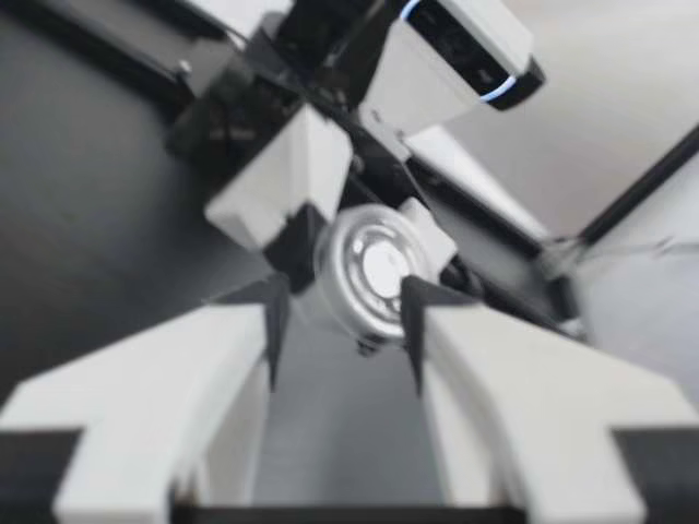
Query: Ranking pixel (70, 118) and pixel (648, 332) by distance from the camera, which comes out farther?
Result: pixel (648, 332)
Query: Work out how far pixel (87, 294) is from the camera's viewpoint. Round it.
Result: 41 cm
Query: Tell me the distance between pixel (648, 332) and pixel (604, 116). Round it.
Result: 25 cm
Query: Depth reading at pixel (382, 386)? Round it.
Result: 50 cm
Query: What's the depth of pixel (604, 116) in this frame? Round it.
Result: 78 cm
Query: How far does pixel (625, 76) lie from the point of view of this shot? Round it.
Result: 75 cm
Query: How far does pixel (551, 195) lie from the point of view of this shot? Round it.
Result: 84 cm
